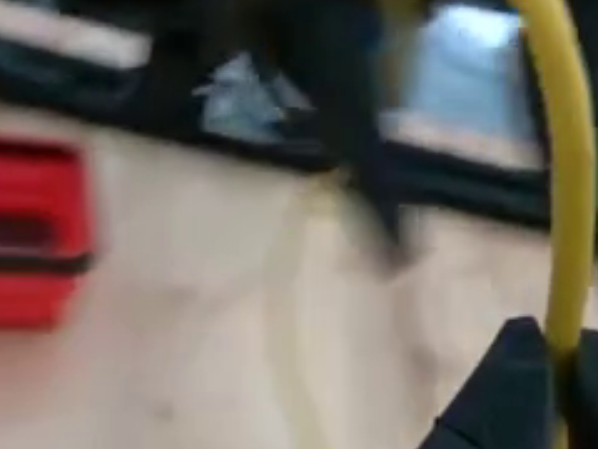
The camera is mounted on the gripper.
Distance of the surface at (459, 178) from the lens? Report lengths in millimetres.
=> 682 mm
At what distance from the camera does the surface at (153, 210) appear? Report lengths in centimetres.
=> 55.6 cm
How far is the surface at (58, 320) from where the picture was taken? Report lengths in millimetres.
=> 437 mm
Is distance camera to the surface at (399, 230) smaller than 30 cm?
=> yes
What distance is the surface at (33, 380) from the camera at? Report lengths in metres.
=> 0.411 m
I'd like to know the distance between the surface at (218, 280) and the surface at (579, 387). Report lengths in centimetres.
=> 43.1 cm
